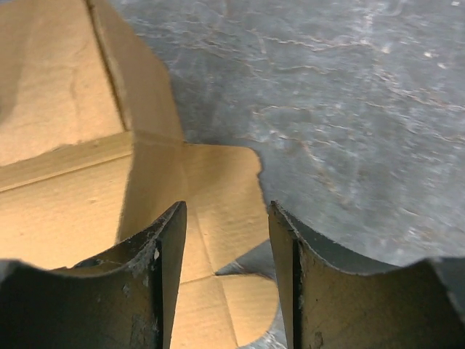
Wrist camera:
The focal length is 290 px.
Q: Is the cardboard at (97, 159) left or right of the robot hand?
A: Left.
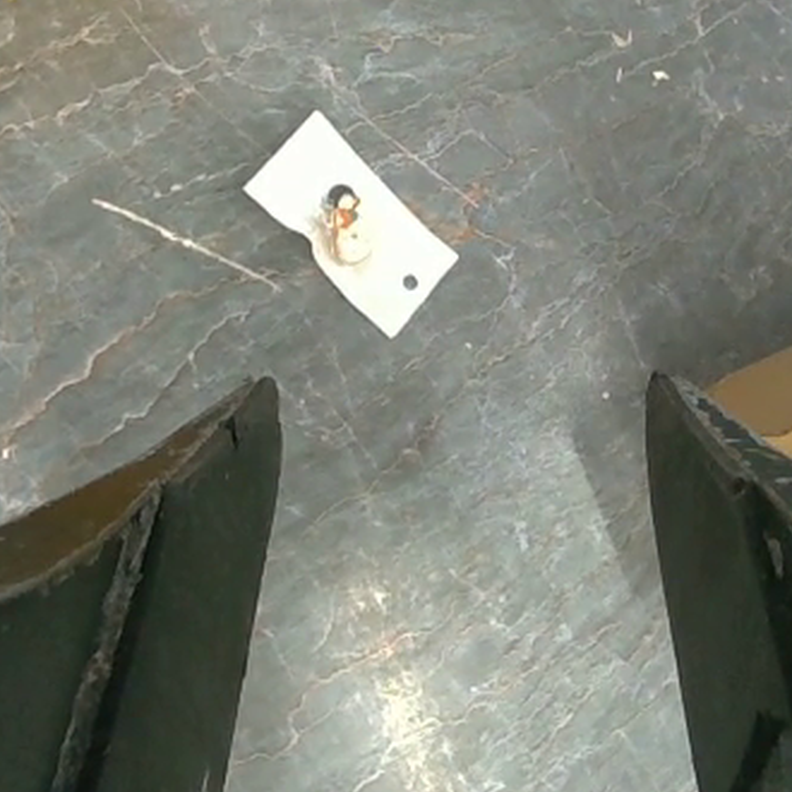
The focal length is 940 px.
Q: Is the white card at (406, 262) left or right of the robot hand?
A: Left.
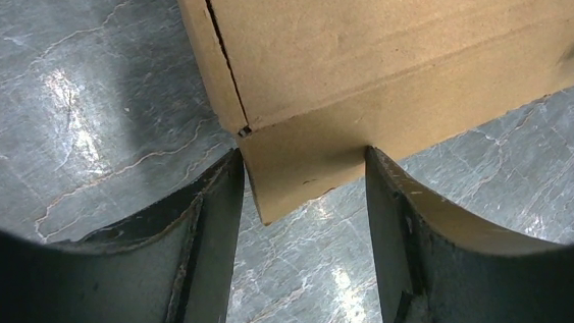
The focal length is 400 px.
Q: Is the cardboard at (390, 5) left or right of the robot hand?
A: Right.
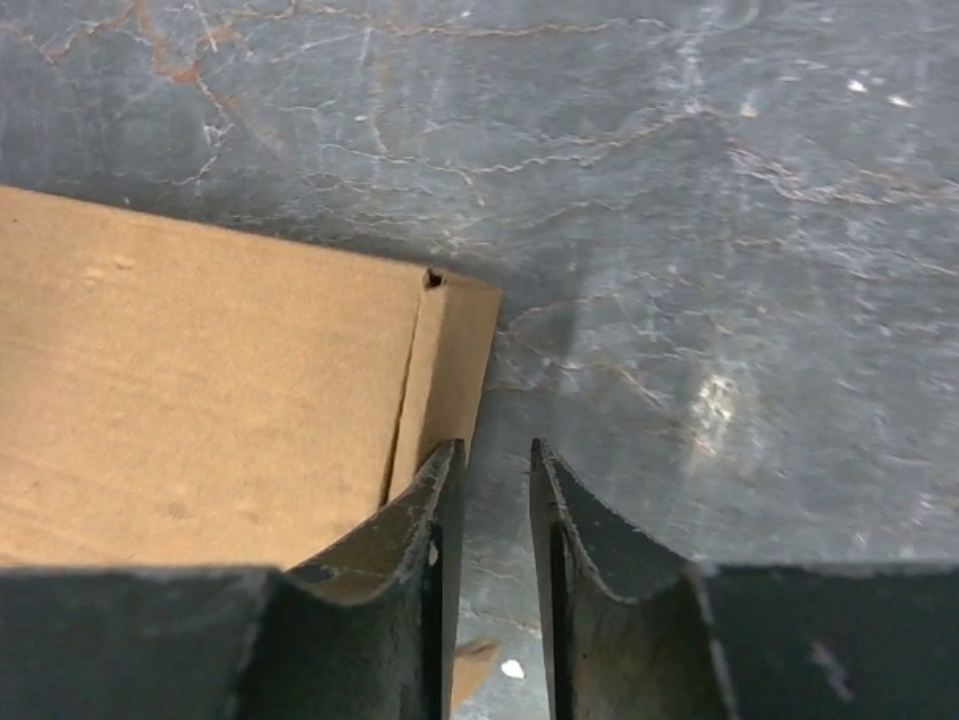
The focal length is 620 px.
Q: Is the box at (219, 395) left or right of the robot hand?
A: Left.
